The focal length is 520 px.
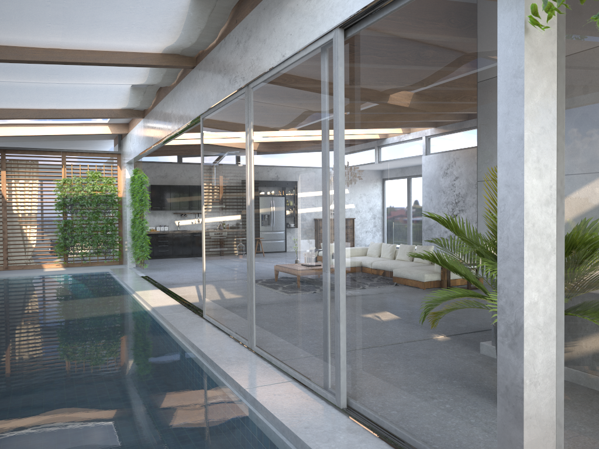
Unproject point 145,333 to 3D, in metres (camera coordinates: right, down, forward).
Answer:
(-1.91, 1.35, 6.42)

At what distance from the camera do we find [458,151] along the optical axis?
2.75m

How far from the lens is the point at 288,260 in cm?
451

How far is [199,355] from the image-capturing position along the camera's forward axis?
17.8 ft

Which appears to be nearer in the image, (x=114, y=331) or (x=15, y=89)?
(x=114, y=331)

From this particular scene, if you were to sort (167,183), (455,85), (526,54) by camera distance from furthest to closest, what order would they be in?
1. (167,183)
2. (455,85)
3. (526,54)

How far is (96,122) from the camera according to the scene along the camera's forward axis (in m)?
12.7

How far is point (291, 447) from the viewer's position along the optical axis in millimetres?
3281

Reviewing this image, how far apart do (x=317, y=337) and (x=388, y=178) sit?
4.76 feet

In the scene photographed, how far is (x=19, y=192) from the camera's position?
13875 millimetres

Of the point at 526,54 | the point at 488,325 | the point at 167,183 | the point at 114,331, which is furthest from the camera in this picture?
the point at 167,183

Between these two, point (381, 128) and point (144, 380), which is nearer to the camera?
point (381, 128)

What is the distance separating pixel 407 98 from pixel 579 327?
157 centimetres

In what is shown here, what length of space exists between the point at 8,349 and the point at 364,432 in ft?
14.2

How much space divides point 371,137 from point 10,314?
21.8 feet

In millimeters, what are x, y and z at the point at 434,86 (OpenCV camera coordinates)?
(755, -772, 2906)

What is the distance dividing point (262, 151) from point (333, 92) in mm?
1397

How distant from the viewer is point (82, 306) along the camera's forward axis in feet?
27.2

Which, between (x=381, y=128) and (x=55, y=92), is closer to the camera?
(x=381, y=128)

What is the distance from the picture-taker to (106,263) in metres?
14.3

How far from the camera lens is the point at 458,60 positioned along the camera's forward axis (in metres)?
2.73

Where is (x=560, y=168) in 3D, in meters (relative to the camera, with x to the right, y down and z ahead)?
(1.19, -0.26, 2.38)

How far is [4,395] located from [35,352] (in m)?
1.39
